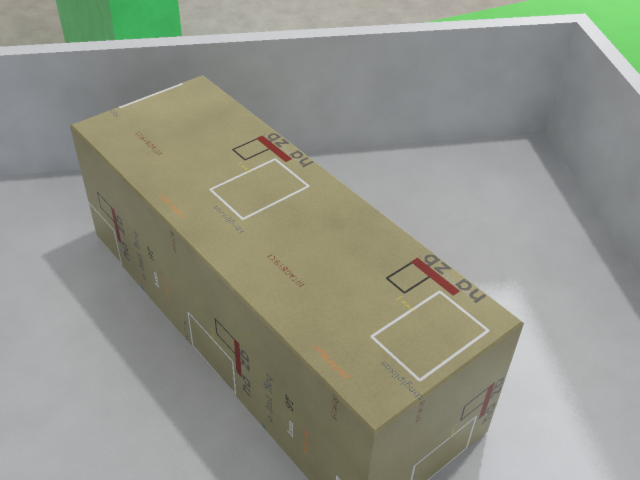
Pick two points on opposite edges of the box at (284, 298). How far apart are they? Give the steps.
Real size ≈ 21.2 cm
Edge pixels: (72, 135), (472, 443)
Size in pixels = √((472 − 72)² + (443 − 135)²) = 505 px
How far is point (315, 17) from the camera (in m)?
2.428
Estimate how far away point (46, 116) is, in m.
0.385
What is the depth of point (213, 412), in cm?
30.2
